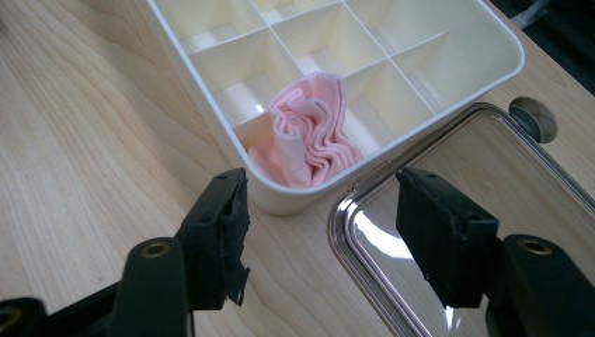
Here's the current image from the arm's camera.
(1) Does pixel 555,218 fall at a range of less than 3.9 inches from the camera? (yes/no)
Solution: No
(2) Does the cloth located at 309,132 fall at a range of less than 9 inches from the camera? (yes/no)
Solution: Yes
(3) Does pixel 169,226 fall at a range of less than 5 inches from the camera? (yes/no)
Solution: No
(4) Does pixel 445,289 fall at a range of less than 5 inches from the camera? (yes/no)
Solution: Yes
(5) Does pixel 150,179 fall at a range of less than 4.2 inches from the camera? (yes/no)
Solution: No
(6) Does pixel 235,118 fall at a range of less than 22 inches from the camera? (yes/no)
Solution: Yes
